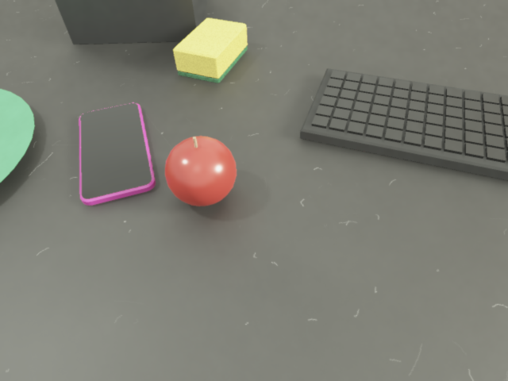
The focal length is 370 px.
distance from the sponge at <211, 50> to pixel <482, 98> (m): 0.322
distance from pixel <476, 121> to the phone at <113, 154> (m): 0.380
distance from pixel <240, 157> to pixel <182, 67> (m): 0.179
distance from pixel <471, 132> to pixel <383, 84> (m): 0.113
depth offset pixel <64, 47> relative to pixel <482, 98> (m): 0.145
